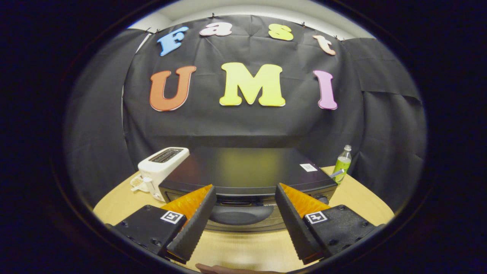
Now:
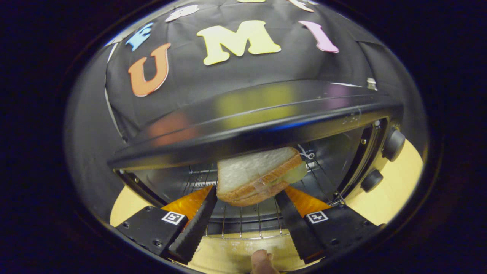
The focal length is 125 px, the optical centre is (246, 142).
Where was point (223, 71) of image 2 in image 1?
[233, 115]
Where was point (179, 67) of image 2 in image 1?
[197, 97]
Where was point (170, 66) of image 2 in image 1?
[190, 92]
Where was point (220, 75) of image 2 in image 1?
[229, 117]
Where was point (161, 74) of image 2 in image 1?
[180, 98]
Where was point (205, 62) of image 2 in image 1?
[220, 102]
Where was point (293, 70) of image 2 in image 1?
[288, 126]
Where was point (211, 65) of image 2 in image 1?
[225, 106]
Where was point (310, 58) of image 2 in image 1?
[307, 116]
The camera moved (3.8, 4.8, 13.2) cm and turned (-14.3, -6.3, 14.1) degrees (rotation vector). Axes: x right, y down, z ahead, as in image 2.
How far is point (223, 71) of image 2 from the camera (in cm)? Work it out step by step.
In image 1: (233, 115)
Lens distortion: too large to triangulate
Depth ≈ 43.1 cm
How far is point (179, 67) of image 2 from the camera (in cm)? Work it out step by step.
In image 1: (197, 97)
Lens distortion: too large to triangulate
Depth ≈ 40.5 cm
